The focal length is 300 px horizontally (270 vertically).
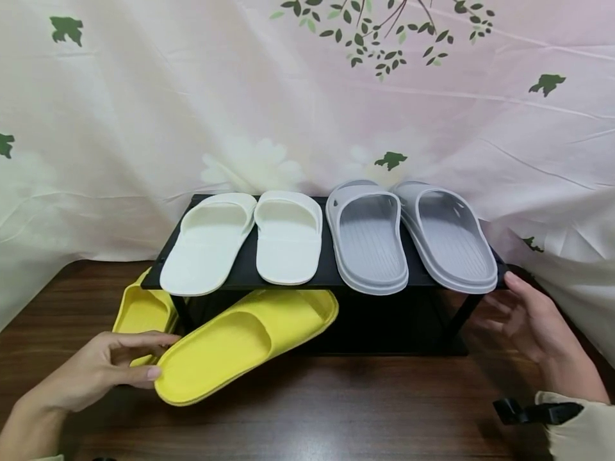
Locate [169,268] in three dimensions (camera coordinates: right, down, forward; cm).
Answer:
(-16.3, 5.1, 35.5)

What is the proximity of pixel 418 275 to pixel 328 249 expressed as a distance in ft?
0.41

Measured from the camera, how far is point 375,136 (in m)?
0.46

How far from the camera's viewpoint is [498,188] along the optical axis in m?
0.48

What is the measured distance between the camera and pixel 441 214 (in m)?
0.47

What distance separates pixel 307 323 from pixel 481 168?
1.303 ft

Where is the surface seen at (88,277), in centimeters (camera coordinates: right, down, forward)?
(-43.8, 10.5, 60.2)

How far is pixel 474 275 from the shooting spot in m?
0.35

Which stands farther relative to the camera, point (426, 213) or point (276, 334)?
point (426, 213)

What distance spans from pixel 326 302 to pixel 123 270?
1.509 ft

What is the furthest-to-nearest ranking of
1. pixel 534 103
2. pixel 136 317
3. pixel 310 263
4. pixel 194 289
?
pixel 136 317 > pixel 534 103 > pixel 310 263 > pixel 194 289

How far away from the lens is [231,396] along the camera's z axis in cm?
42.6

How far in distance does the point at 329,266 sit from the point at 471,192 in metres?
0.31

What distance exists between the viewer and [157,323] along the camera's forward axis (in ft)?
1.72

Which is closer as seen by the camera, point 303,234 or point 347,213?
point 303,234

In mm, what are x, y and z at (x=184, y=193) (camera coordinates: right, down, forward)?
(-207, -70, 503)

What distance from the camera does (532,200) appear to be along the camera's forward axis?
468 millimetres

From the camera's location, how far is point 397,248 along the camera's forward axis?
0.39m

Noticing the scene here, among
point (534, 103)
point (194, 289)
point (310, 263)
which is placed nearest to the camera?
point (194, 289)

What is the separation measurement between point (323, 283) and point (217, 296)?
30.7 centimetres

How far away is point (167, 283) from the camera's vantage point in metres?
0.34

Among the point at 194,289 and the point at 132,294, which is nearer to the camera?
the point at 194,289

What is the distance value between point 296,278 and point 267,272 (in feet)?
0.12
